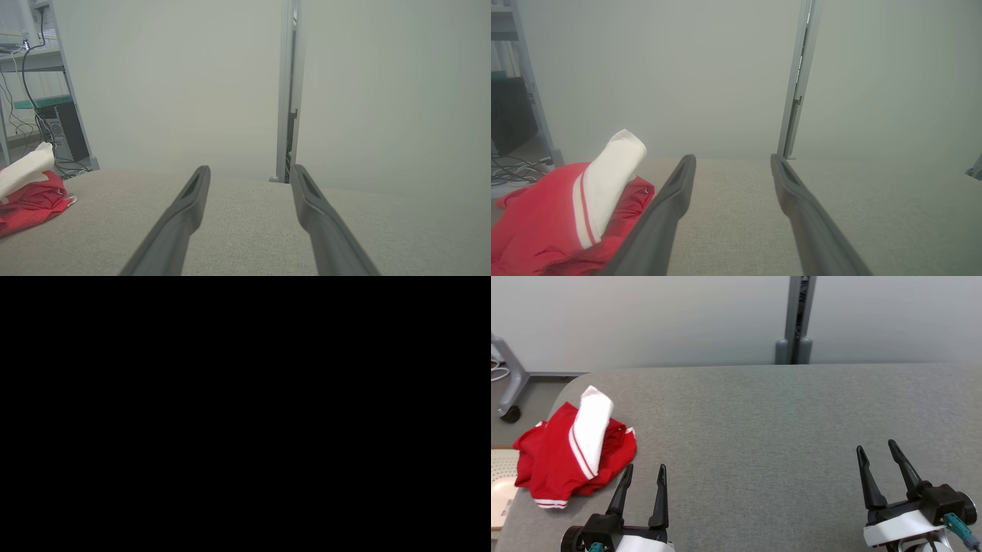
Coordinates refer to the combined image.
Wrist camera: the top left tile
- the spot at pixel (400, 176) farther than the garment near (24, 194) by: 29 cm
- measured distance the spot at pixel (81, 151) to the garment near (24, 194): 137 cm
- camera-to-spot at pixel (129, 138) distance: 89 cm
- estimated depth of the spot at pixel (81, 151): 145 cm
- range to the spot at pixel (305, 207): 8 cm
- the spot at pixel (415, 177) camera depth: 62 cm
